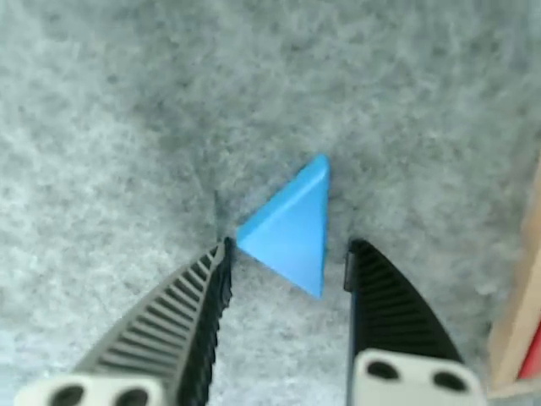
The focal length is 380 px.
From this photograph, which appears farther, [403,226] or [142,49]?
[403,226]

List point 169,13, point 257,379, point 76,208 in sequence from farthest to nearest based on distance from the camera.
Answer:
point 257,379 > point 76,208 > point 169,13

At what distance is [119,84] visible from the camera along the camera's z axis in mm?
87

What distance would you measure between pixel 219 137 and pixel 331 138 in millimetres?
29

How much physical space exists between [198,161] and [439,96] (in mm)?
62

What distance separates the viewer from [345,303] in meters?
0.13

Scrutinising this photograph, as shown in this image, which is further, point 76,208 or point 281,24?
point 76,208

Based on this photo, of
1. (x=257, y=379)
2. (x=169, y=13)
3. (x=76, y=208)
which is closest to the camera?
(x=169, y=13)

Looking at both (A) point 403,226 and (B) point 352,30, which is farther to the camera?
(A) point 403,226

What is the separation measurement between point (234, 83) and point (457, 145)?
61mm

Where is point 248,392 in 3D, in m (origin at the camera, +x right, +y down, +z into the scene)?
(-0.008, 0.076, 0.155)

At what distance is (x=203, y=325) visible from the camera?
93 mm

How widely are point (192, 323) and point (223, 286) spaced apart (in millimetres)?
22

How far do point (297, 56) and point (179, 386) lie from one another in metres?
0.07

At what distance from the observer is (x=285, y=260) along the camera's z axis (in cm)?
11.0

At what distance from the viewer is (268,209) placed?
104 mm

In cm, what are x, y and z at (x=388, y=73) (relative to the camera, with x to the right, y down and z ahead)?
(2.8, -3.1, 9.0)

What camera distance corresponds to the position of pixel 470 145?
4.02 inches

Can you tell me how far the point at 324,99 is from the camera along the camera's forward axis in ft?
0.30

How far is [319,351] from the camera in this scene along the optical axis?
0.14 meters

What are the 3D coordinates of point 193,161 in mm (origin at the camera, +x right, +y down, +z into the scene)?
(-19, -11, 98)

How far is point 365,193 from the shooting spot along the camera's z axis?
4.24 inches

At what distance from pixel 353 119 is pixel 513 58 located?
1.55 inches
